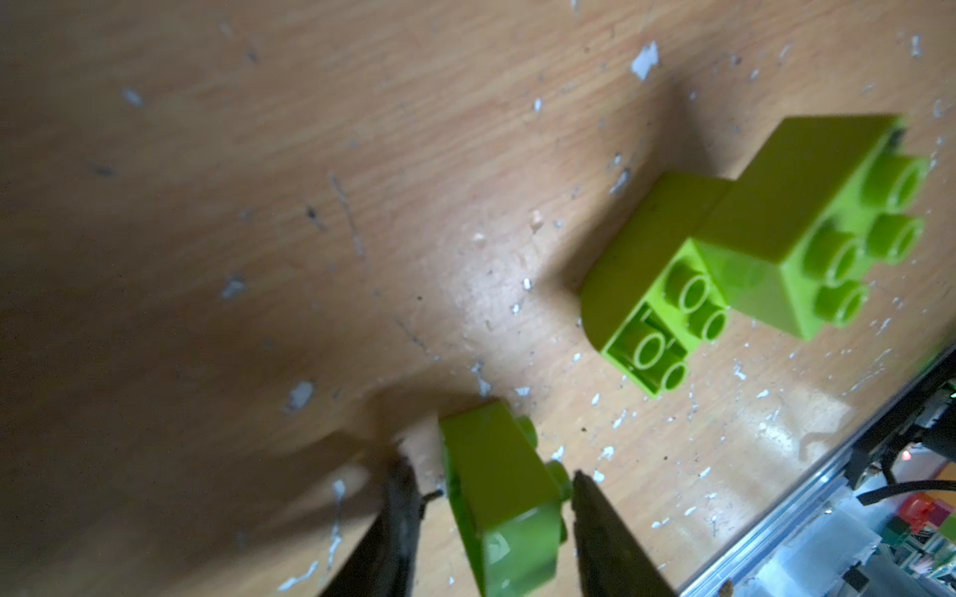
The estimated depth of the lime green studded plastic brick at <652, 303> from the camera is 8.1 centimetres.
The estimated depth of the lime green lego brick at <808, 220> from the camera is 6.4 centimetres.
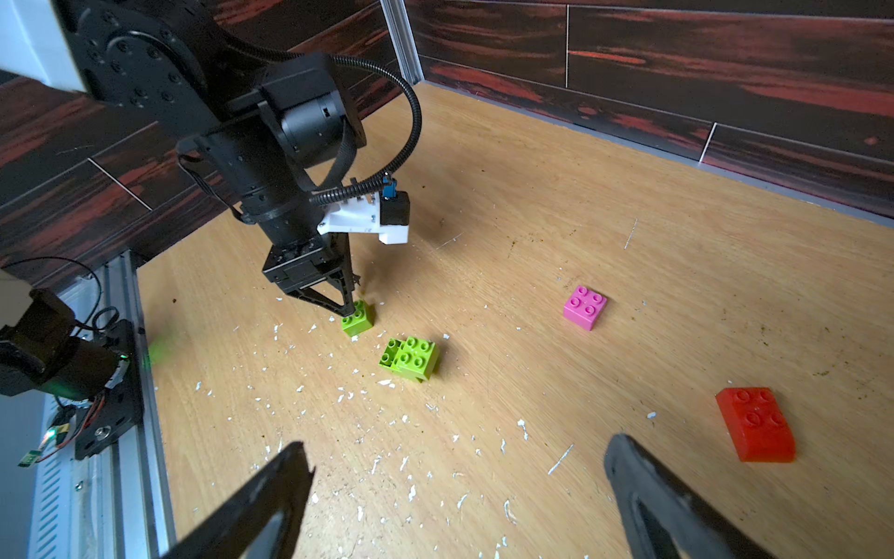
The estimated depth of the lime green lego brick at <358, 323> from the camera is 37.9 centimetres.
The estimated depth of the red studded plastic brick at <749, 408> from the camera is 24.3 centimetres.
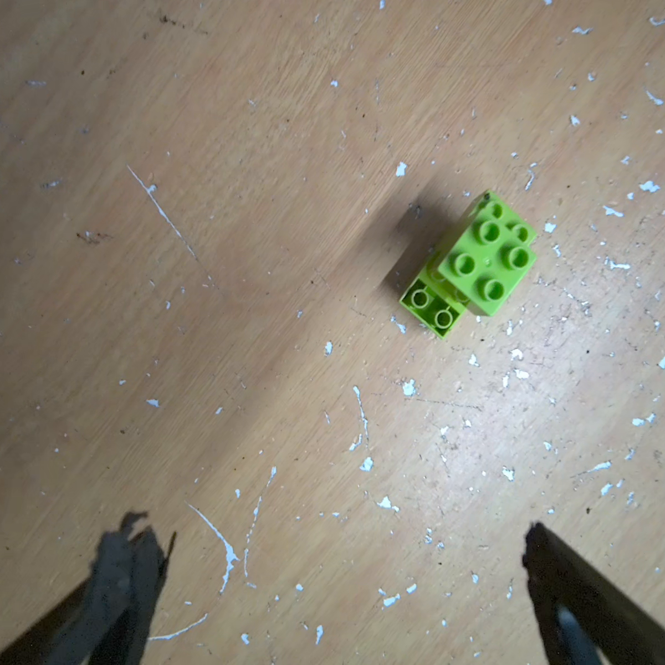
The estimated depth of the lime green studded plastic brick at <432, 298> from the camera is 20.5 centimetres.
The estimated depth of the lime green lego brick at <487, 259> from the camera is 16.0 centimetres.
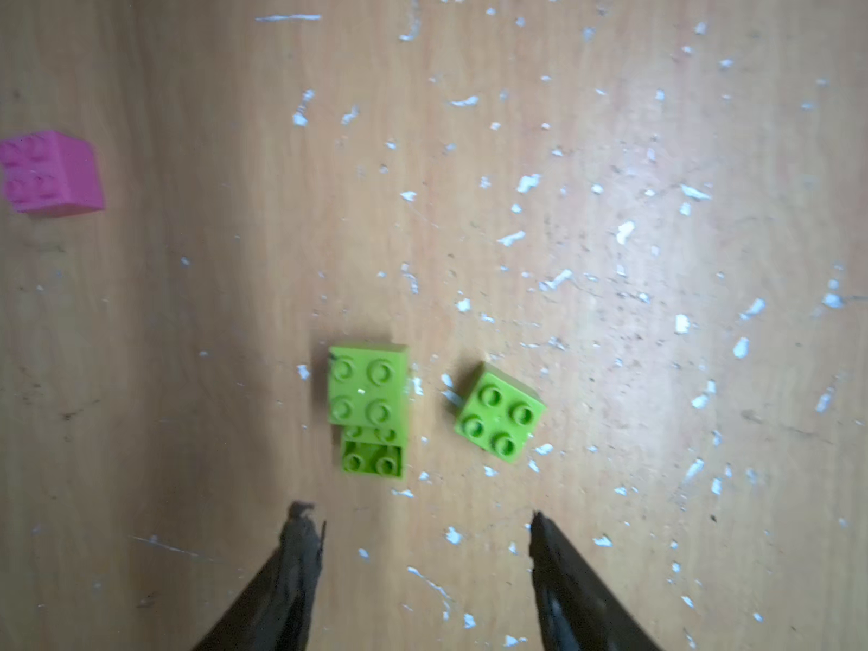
The estimated depth of the lime green lego brick at <377, 459> from the camera is 17.4 centimetres.
The estimated depth of the pink brick at <52, 182> from the camera is 17.2 centimetres.
